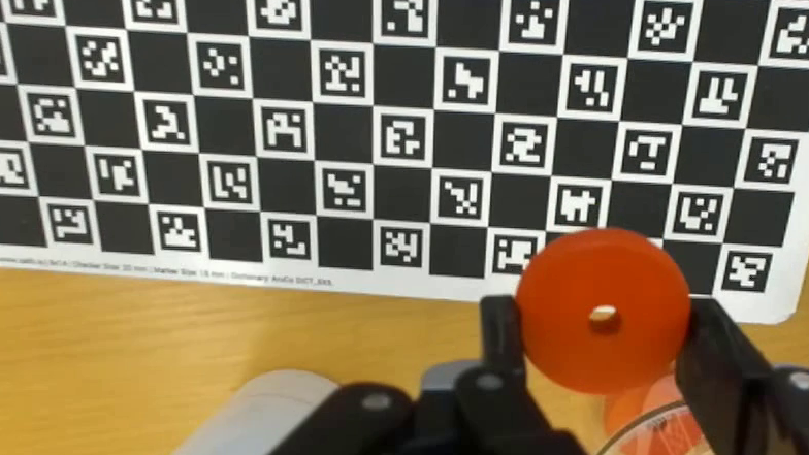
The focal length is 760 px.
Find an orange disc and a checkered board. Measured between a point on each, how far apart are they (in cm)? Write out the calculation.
Orange disc: at (601, 291), depth ≈ 15.8 cm
Checkered board: at (308, 76), depth ≈ 24.5 cm
Offset across the image ≈ 10.2 cm
Depth offset = 24.5 − 15.8 = 8.7 cm
Straight-line distance = √(offset across the image² + depth offset²) = √(10.2² + 8.7²) = 13.4 cm
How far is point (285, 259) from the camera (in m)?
0.271
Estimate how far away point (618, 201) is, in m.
0.255
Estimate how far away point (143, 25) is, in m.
0.242
